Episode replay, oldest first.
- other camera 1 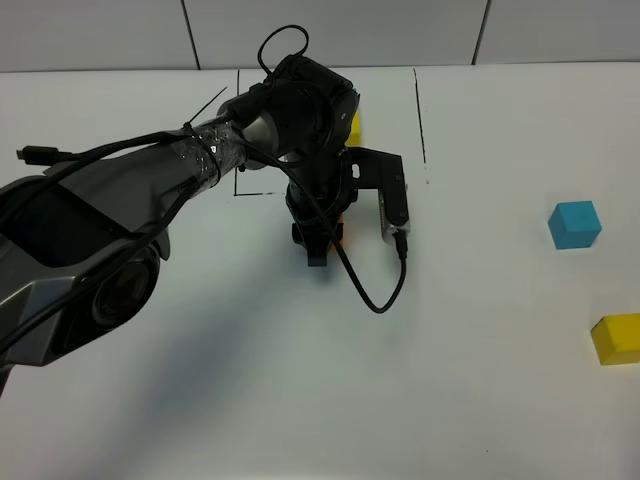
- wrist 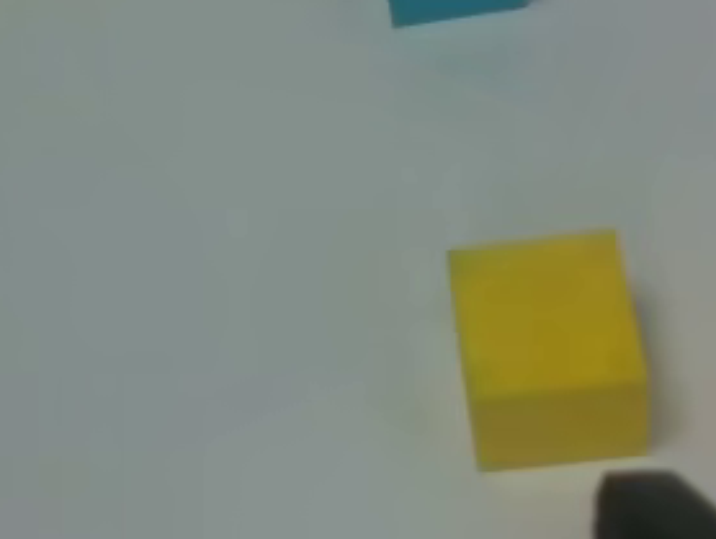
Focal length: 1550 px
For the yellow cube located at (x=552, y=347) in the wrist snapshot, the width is 4cm.
